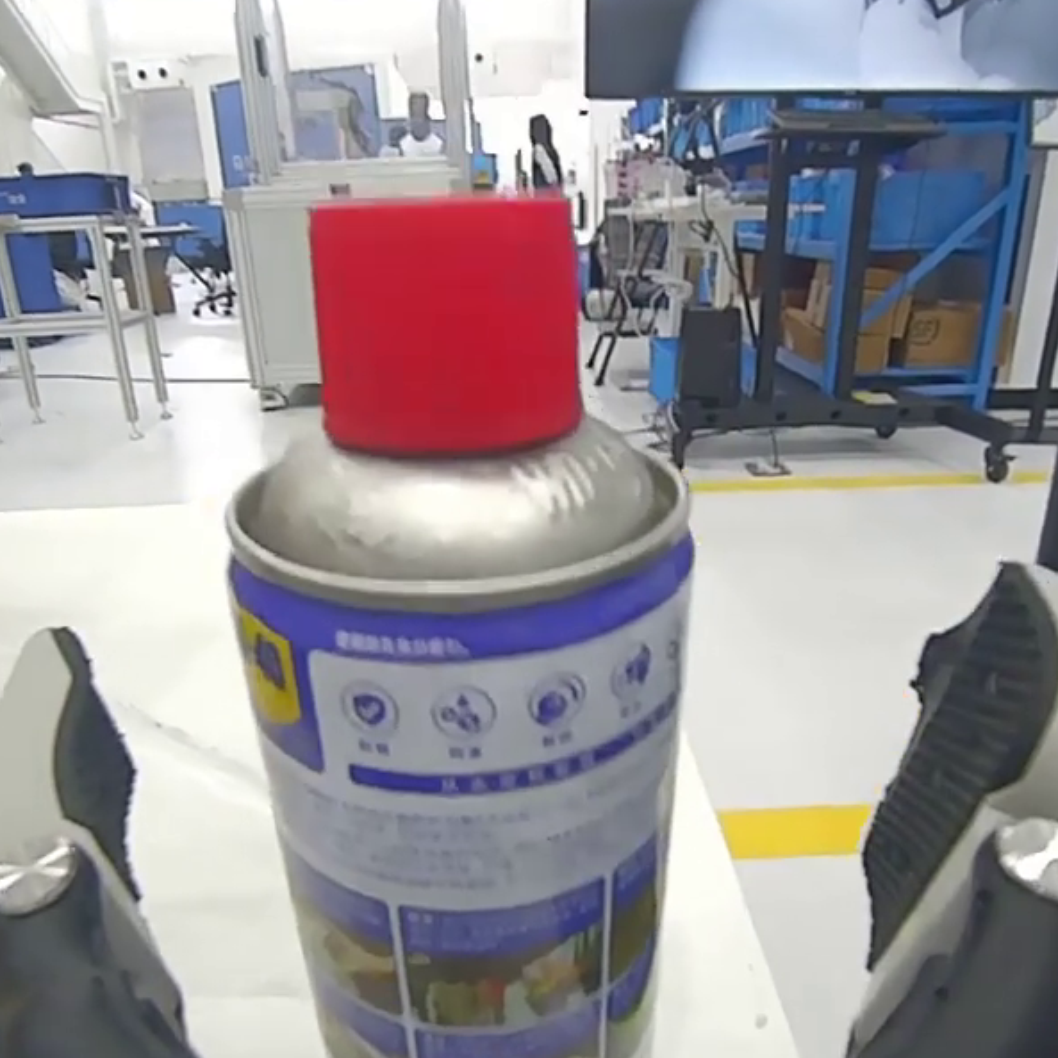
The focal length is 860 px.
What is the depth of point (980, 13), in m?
2.319
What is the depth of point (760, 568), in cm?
193.2
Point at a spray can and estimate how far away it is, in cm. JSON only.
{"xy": [471, 668], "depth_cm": 10.0}
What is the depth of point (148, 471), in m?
2.730
